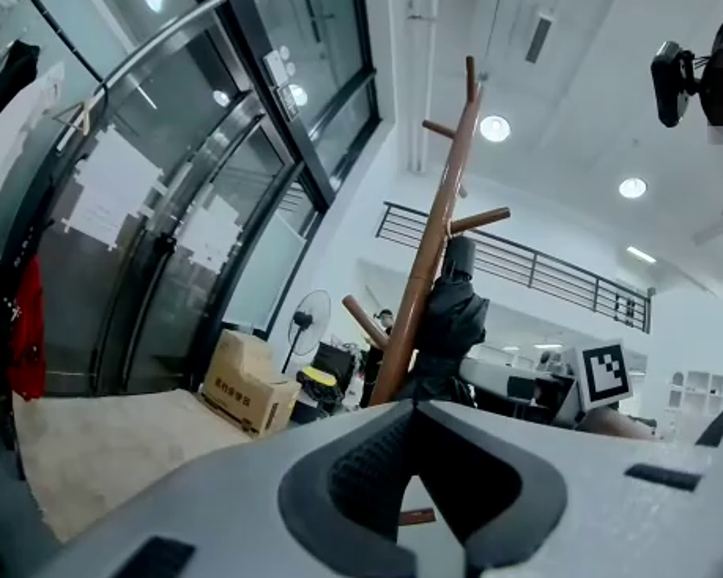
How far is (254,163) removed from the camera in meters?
1.880

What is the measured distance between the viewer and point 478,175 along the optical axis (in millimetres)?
4304

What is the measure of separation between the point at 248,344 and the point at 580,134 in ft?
18.509

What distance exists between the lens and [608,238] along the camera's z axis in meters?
3.378

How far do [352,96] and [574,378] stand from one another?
3.450 metres

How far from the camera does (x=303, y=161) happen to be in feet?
7.676

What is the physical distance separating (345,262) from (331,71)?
2.549m

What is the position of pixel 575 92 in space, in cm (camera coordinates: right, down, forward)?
(310.5, -311.2, 206.5)

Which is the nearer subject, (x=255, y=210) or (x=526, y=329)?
(x=255, y=210)

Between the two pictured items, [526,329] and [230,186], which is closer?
[230,186]

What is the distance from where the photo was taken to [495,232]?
12.733 ft

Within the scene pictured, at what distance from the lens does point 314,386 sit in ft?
7.561

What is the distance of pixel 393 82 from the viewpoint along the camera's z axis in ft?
9.011

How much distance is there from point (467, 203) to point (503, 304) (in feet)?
6.810

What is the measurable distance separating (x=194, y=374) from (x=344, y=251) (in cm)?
237.4

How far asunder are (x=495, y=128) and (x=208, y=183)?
12.954 ft

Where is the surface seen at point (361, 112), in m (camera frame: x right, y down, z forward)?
(-0.094, -2.684, 3.167)

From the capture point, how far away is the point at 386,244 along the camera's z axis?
4.141m

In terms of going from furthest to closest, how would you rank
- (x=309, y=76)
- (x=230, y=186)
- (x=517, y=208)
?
(x=517, y=208), (x=309, y=76), (x=230, y=186)

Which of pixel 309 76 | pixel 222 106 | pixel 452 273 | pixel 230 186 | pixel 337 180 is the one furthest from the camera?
pixel 337 180

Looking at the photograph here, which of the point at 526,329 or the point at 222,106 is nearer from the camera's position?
the point at 222,106

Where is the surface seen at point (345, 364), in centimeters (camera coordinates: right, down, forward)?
(-21.2, 94.5, 293.3)

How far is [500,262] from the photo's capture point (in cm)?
376.9
